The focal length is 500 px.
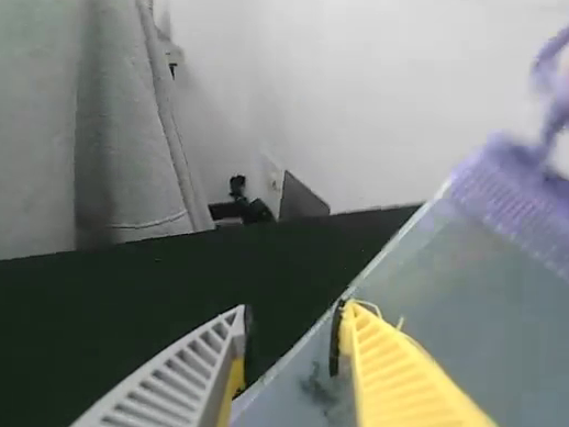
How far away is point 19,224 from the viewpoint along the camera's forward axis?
599 mm

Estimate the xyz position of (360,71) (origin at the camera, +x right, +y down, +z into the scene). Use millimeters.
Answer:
(191, -354, 1236)

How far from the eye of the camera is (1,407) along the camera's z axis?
1.045ft

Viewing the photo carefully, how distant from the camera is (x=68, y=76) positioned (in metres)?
0.58

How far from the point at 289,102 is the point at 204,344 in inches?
61.20

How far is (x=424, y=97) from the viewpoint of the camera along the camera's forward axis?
104.2 cm

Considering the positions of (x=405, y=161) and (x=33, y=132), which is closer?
(x=33, y=132)

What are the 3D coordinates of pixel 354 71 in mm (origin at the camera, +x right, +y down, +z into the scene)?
(178, -361, 1261)

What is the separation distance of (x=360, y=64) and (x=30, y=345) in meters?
1.05

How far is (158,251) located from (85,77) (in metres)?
0.27

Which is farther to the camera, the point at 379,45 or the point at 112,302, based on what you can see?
the point at 379,45

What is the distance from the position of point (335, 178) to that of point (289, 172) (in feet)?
0.96

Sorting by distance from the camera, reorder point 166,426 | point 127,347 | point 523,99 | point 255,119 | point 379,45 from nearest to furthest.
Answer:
point 166,426 < point 127,347 < point 523,99 < point 379,45 < point 255,119

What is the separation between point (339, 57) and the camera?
1.31 meters

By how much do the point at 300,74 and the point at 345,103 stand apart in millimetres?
270

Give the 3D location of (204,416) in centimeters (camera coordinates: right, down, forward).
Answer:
(-1.4, 3.5, 8.9)

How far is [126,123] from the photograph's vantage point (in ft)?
2.17

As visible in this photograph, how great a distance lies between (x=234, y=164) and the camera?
1974 mm

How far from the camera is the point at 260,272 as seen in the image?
1.510 ft

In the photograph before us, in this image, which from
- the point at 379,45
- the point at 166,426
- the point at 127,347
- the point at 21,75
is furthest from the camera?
the point at 379,45

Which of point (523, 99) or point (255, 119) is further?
point (255, 119)

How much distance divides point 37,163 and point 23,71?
10.6 cm

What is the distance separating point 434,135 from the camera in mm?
1034
